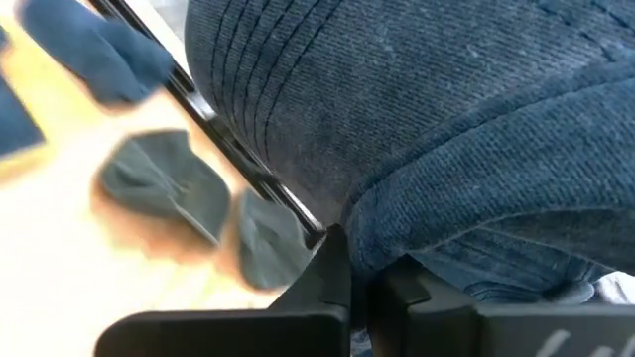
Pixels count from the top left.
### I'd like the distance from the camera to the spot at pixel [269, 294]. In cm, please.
around 63.6 cm

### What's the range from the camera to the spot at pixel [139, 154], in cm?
around 53.0 cm

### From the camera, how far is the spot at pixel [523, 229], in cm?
around 8.7 cm

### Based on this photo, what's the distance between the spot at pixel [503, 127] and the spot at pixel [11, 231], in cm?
around 48.5 cm

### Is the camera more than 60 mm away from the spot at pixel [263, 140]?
yes

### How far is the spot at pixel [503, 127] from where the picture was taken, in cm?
around 7.1 cm

